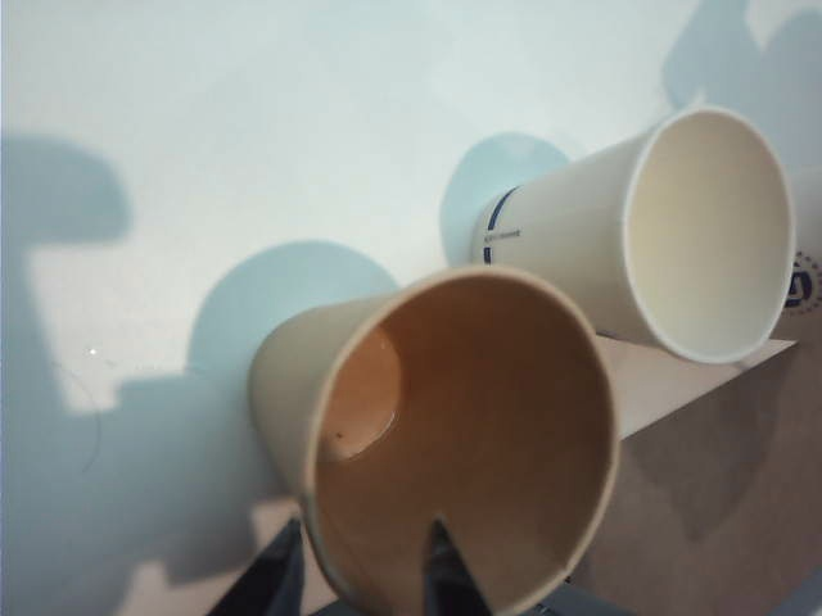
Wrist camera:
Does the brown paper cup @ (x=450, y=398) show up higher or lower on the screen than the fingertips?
Higher
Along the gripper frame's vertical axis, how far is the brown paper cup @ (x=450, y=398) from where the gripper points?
36 mm down
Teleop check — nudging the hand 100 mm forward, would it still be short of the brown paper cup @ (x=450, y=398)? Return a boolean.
False
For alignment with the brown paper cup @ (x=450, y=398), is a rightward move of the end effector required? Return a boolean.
True
